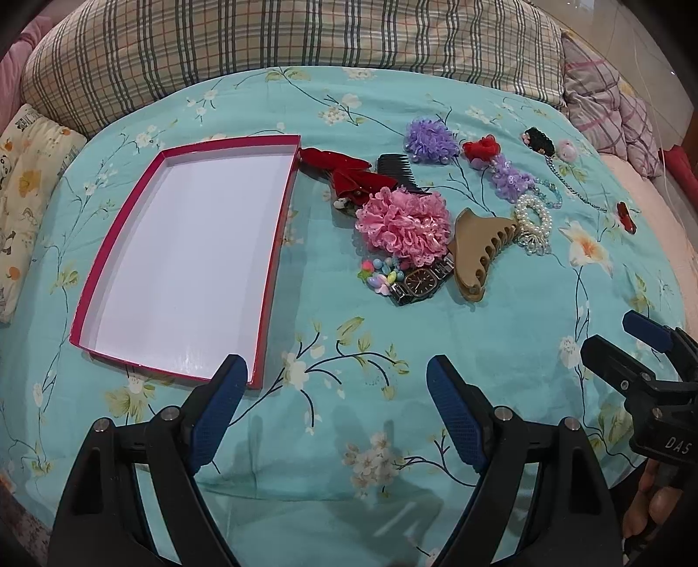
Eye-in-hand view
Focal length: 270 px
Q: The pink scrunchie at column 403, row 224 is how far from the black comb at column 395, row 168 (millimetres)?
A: 132
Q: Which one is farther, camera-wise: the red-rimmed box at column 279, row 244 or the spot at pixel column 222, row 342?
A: red-rimmed box at column 279, row 244
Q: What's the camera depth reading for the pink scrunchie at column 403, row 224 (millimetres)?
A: 225
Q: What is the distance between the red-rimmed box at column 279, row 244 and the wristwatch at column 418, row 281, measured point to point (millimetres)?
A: 131
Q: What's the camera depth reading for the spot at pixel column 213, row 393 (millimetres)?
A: 83
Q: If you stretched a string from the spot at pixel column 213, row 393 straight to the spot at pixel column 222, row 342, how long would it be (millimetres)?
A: 127
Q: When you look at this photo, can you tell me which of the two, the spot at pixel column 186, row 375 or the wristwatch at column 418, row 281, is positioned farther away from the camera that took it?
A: wristwatch at column 418, row 281
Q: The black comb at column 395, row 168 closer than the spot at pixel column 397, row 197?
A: No.
